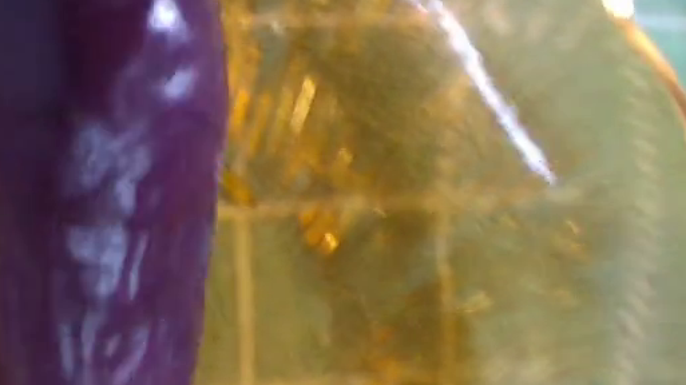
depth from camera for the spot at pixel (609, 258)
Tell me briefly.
Somewhere near 269 millimeters.
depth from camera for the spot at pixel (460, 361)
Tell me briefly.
Somewhere near 275 millimeters.
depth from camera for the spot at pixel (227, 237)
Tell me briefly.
Somewhere near 252 millimeters.
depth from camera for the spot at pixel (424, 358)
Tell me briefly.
Somewhere near 272 millimeters.
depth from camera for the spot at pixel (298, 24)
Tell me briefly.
Somewhere near 253 millimeters.
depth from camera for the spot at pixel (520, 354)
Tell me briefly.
Somewhere near 275 millimeters.
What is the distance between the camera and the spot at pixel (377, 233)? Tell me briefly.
267 millimeters, roughly.
